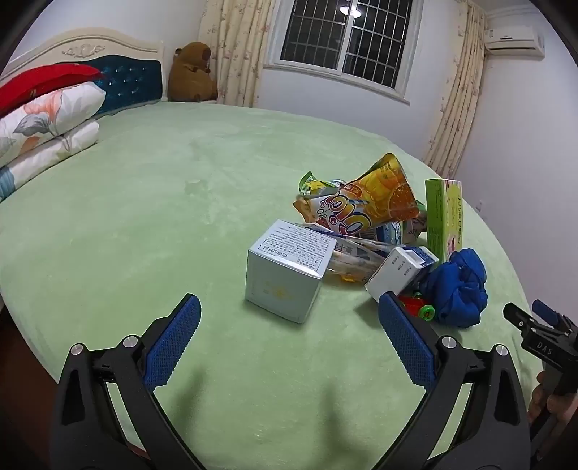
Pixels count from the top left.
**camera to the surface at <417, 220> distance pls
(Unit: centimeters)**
32.9 centimeters

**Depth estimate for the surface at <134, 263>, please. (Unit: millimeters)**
212 millimeters

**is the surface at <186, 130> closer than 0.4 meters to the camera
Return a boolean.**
False

